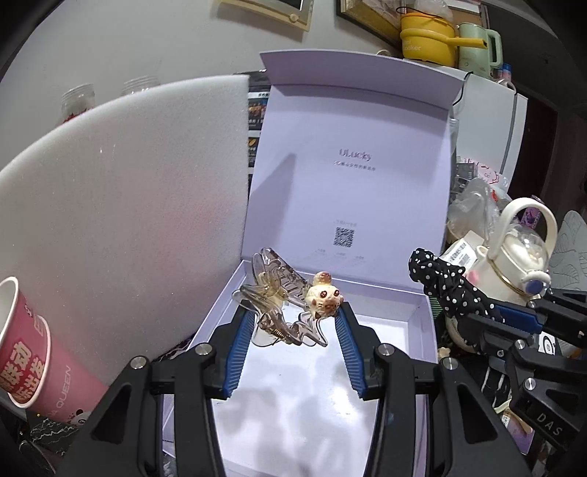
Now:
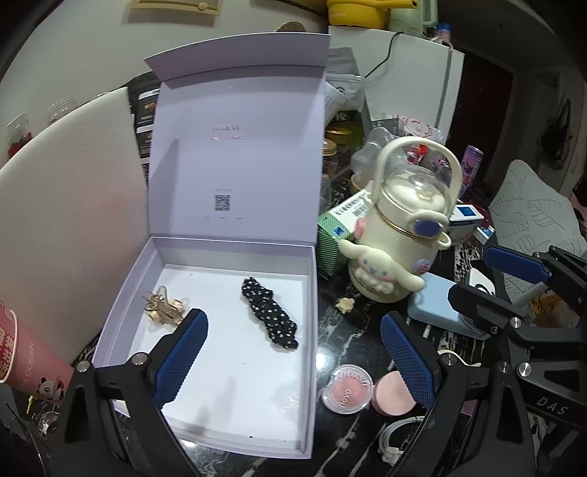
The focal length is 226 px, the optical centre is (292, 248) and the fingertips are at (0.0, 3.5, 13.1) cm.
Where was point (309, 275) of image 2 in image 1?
[413, 323]
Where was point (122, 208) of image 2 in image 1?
[218, 222]
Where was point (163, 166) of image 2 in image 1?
[271, 181]
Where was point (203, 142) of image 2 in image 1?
[324, 164]
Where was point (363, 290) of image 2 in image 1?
[458, 339]
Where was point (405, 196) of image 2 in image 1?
[520, 255]
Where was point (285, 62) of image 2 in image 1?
[412, 96]
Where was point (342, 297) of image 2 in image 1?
[440, 347]
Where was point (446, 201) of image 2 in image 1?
[544, 260]
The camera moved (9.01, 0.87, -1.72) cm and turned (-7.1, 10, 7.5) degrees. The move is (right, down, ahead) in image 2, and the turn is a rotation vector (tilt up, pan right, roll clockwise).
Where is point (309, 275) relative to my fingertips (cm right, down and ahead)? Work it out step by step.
In image 1: (413, 323)
Lens distortion: too large to triangulate
Estimated depth ~ 27.6 cm
Right of the camera = (x - centre x) * depth / focal length = (309 - 292) * 27.6 / 226 = 2.1 cm
Down from the camera = (y - centre y) * depth / focal length = (275 - 248) * 27.6 / 226 = 3.3 cm
From the fingertips = (right, down, depth) - fingertips = (2.1, 3.3, 27.6) - (0.0, 3.5, 13.1) = (2.1, -0.2, 14.5) cm
Between the fingers? no
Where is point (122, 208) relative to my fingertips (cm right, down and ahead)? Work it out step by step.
In image 1: (218, 222)
Lens distortion: too large to triangulate
Estimated depth ~ 21.2 cm
Right of the camera ~ -20.4 cm
Down from the camera ~ -4.8 cm
From the fingertips = (right, down, depth) - fingertips = (-20.4, -4.8, 21.2) - (0.0, 3.5, 13.1) = (-20.4, -8.3, 8.1) cm
Between the fingers? no
